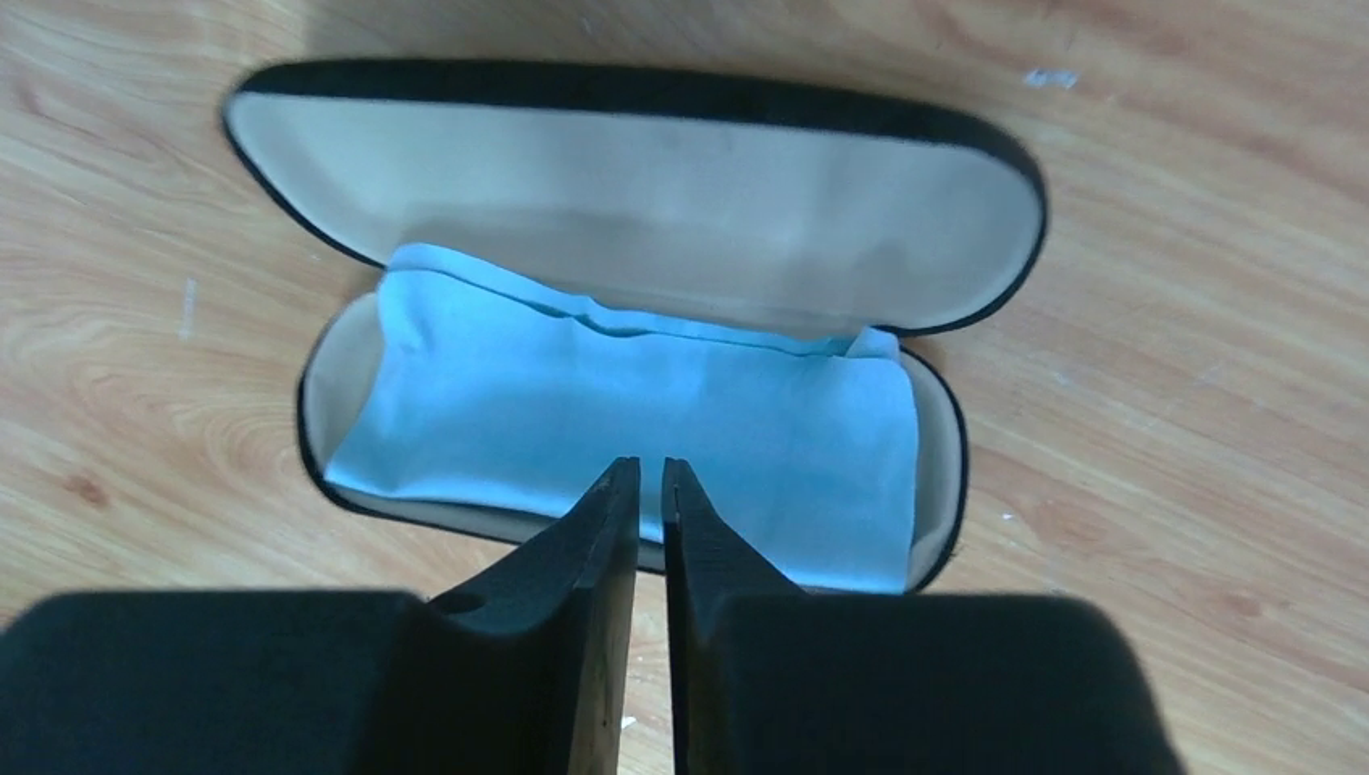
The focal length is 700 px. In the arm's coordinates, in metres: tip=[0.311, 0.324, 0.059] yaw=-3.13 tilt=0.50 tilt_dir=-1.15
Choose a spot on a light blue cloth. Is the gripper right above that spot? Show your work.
Light blue cloth: pixel (646, 420)
Going straight down, the gripper lands at: (674, 426)
Offset right in the image: about -0.007 m
Offset up in the image: about 0.001 m
Image right, in the arm's axes = (cos(yaw), sin(yaw)) = (cos(-3.13), sin(-3.13)) = (-1.000, -0.012)
Image up, in the arm's axes = (-sin(yaw), cos(yaw)) = (0.012, -1.000)
Move = offset right * image right + offset up * image up = -0.007 * (-1.000, -0.012) + 0.001 * (0.012, -1.000) = (0.007, -0.001) m
Target = tip + move = (0.311, 0.324) + (0.007, -0.001) = (0.318, 0.323) m
Length of the move = sqrt(0.007^2 + (-0.001)^2) = 0.007 m
Lined up (within 0.02 m)? 0.007 < 0.02, so yes
